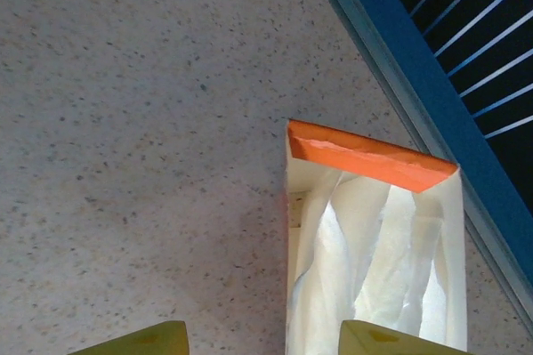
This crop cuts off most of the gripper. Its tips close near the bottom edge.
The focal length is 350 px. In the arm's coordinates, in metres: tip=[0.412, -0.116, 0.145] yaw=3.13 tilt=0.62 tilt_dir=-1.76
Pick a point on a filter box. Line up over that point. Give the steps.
Filter box: at (364, 156)
Spot straight below the gripper: (237, 295)
Gap right in the image ≈ 0.030 m
Gap up in the image ≈ 0.051 m
Image right, in the arm's axes = (cos(yaw), sin(yaw)) = (cos(3.13), sin(3.13)) = (-1.000, 0.012)
Image up, in the arm's axes = (-sin(yaw), cos(yaw)) = (-0.012, -1.000)
Move = gap right × image right + gap up × image up = 0.030 × (-1.000, 0.012) + 0.051 × (-0.012, -1.000) = (-0.031, -0.051) m
Goal = tip + move = (0.412, -0.116) + (-0.031, -0.051) = (0.381, -0.167) m
Distance to move = √((-0.031)² + (-0.051)²) = 0.060 m
Already lined up (within 0.02 m)? 0.060 ≥ 0.02, so no
